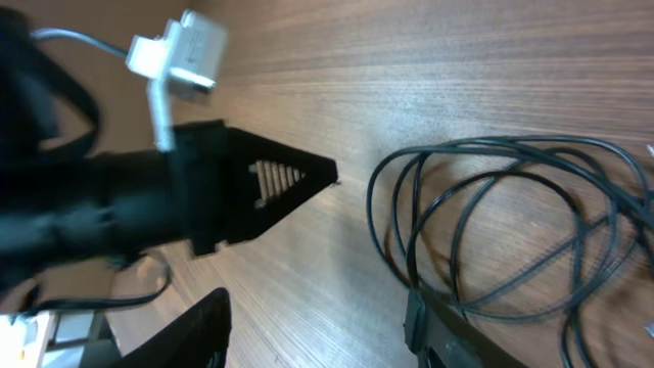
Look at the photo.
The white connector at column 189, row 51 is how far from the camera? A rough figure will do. around 18 cm
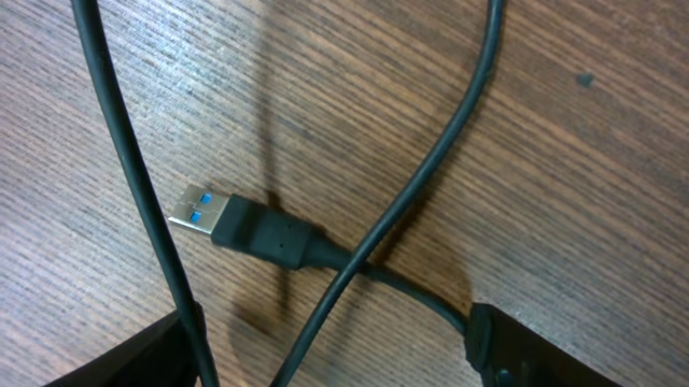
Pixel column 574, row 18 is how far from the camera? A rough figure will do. around 9 cm
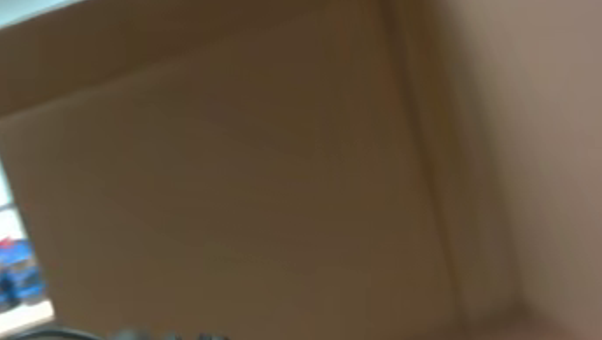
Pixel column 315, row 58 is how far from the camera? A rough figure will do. around 97 cm
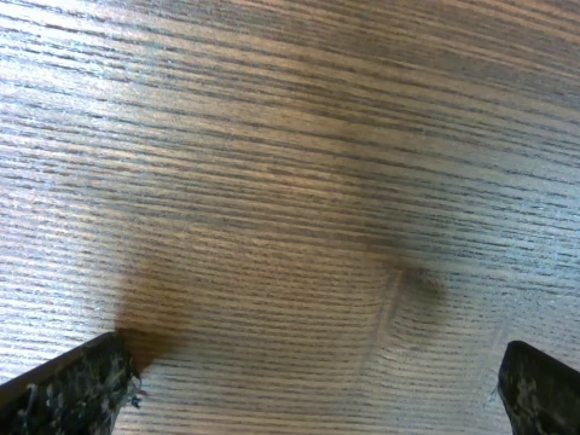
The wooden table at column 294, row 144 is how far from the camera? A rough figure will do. around 9 cm
